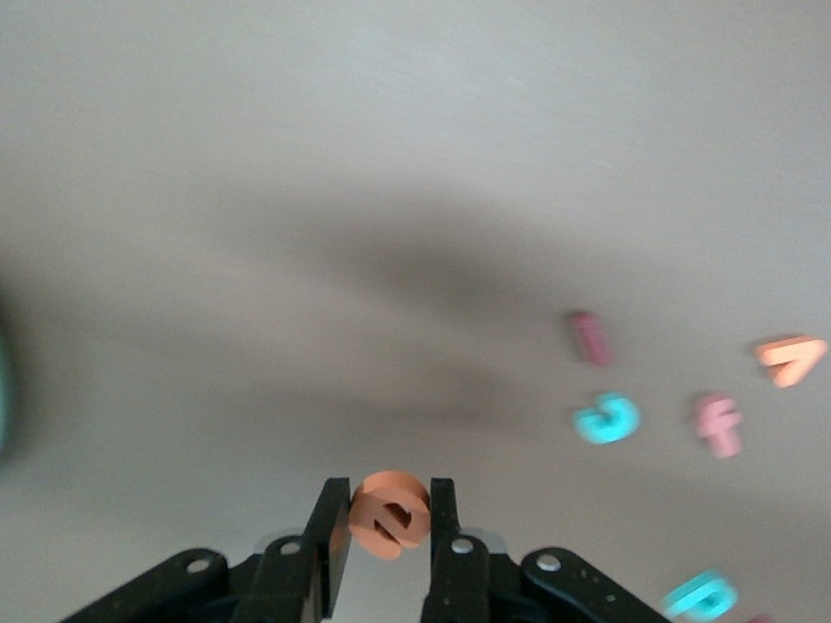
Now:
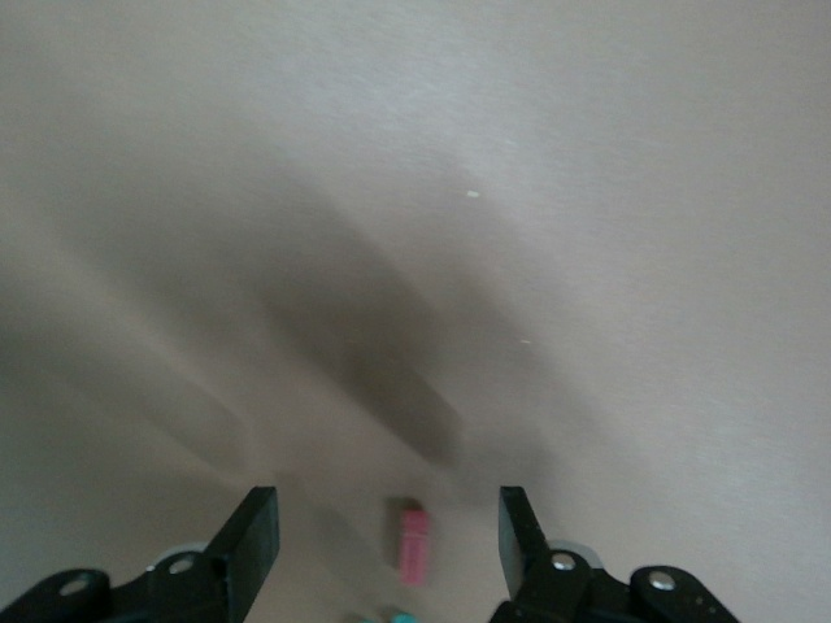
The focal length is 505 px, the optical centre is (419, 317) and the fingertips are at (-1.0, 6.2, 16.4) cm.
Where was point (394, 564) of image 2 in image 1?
[587, 357]
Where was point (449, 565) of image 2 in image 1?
[628, 341]
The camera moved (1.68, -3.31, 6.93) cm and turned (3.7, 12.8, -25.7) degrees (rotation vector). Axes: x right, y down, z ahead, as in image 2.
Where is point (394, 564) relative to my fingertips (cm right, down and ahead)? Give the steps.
In image 1: (587, 357)
Lens distortion: small
With the camera's turn undone = (587, 357) rotated by (-3.7, -12.8, 25.7) degrees = (434, 429)
Shift in y = 429 - 564 = -135 px
Pixels from centre = 429 - 317 = 112 px
Depth = (focal length * move down - pixels from centre * move ahead) / shift = (505 * (-3.31) - 112 * 6.93) / (-135) = (-1671.55 - 776.16) / (-135) = -2447.71 / (-135) = 18.1 cm
Right of the camera = (x - centre x) * depth / focal length = (394 - 419) * 18.1 / 505 = -0.9 cm
Down from the camera = (y - centre y) * depth / focal length = (564 - 317) * 18.1 / 505 = 8.9 cm
Offset = (right, down, depth) - fingertips = (-0.9, 8.9, 18.1) - (-1.0, 6.2, 16.4) = (0.1, 2.7, 1.7) cm
Between the fingers? no
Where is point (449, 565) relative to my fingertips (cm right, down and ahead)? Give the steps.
In image 1: (628, 341)
Lens distortion: small
With the camera's turn undone = (628, 341) rotated by (-3.7, -12.8, 25.7) degrees = (474, 431)
Shift in y = 431 - 565 = -134 px
Pixels from centre = 431 - 317 = 114 px
Depth = (focal length * move down - pixels from centre * move ahead) / shift = (505 * (-3.31) - 114 * 6.93) / (-134) = (-1671.55 - 790.02) / (-134) = -2461.57 / (-134) = 18.4 cm
Right of the camera = (x - centre x) * depth / focal length = (449 - 419) * 18.4 / 505 = 1.1 cm
Down from the camera = (y - centre y) * depth / focal length = (565 - 317) * 18.4 / 505 = 9.0 cm
Offset = (right, down, depth) - fingertips = (1.1, 9.0, 18.4) - (-1.0, 6.2, 16.4) = (2.1, 2.8, 2.0) cm
Between the fingers? no
